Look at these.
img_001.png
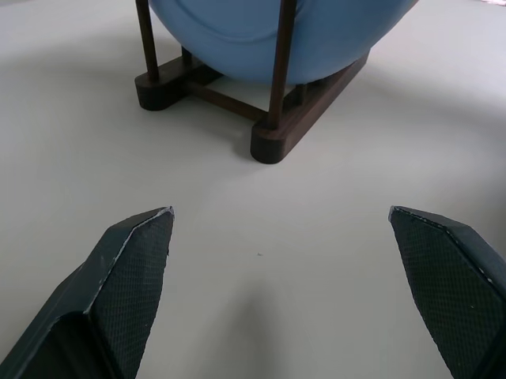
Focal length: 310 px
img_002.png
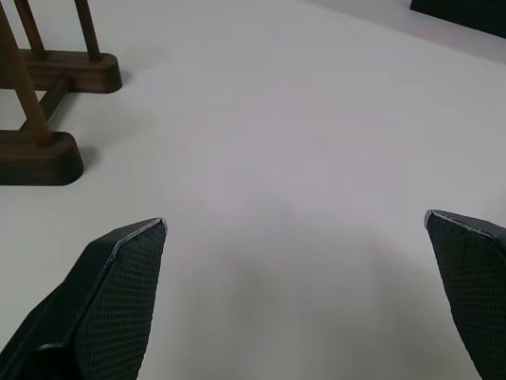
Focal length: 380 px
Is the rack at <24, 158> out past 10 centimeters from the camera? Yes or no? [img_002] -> Yes.
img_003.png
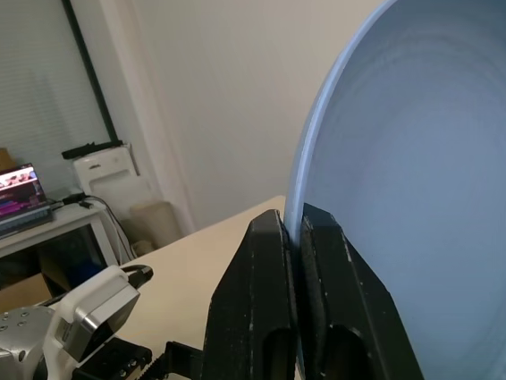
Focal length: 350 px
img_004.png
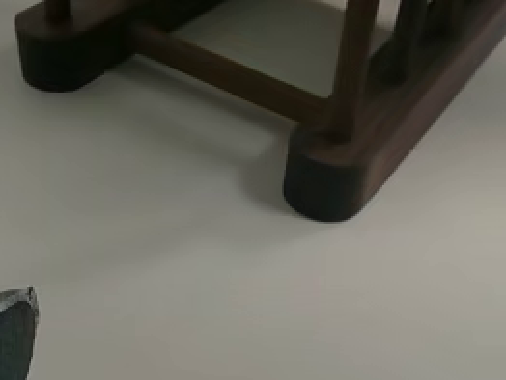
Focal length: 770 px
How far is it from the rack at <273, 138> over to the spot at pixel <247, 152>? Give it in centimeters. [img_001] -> 2.4 centimeters.
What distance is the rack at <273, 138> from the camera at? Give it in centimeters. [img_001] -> 19.5 centimeters.
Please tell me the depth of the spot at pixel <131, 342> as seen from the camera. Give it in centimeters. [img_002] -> 7.6 centimeters.
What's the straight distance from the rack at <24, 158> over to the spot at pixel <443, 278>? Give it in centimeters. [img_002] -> 18.7 centimeters.
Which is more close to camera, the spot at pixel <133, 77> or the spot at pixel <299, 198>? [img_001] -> The spot at pixel <299, 198>.
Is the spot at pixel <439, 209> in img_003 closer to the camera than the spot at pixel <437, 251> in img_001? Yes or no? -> No.
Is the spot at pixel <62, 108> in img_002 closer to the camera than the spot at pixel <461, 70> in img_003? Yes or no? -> No.
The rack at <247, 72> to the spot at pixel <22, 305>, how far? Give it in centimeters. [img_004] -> 15.8 centimeters.
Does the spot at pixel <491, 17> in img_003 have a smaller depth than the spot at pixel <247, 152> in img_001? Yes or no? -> Yes.
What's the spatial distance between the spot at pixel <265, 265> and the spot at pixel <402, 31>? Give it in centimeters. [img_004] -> 8.3 centimeters.
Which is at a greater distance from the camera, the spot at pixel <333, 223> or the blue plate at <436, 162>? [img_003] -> The blue plate at <436, 162>.
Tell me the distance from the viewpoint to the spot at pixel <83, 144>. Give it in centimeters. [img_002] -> 22.4 centimeters.
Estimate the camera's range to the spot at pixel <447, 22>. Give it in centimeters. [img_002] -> 45.3 centimeters.
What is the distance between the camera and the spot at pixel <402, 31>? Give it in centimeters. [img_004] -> 22.7 centimeters.
